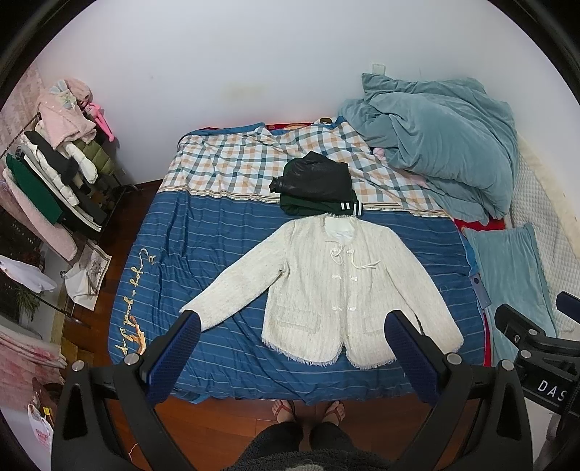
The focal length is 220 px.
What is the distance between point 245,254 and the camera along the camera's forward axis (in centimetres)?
83.9

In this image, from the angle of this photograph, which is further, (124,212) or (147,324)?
(124,212)

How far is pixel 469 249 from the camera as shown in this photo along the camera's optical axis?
0.789 metres

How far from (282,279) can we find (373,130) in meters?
0.866

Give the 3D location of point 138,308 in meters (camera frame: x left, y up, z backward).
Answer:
(0.637, -0.243, -0.741)

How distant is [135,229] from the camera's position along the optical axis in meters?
1.597

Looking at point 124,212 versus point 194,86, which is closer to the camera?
point 194,86

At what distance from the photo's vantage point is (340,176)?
2.908 feet

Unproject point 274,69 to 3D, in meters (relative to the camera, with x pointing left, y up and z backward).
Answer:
(0.111, 1.058, -1.007)

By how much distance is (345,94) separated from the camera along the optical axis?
112.0 centimetres

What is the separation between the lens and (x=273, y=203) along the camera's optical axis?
0.976 m

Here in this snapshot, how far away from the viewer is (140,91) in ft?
3.321

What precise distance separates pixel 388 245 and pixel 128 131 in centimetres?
203.3

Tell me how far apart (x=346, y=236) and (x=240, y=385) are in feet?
2.142

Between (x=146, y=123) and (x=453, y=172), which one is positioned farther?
(x=146, y=123)

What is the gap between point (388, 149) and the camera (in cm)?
98.0

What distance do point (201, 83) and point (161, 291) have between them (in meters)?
1.262

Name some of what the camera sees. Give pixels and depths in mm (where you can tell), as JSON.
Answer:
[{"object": "crowded clothes rack", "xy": [54, 181]}, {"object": "cream tweed jacket", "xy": [326, 290], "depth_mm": 752}]
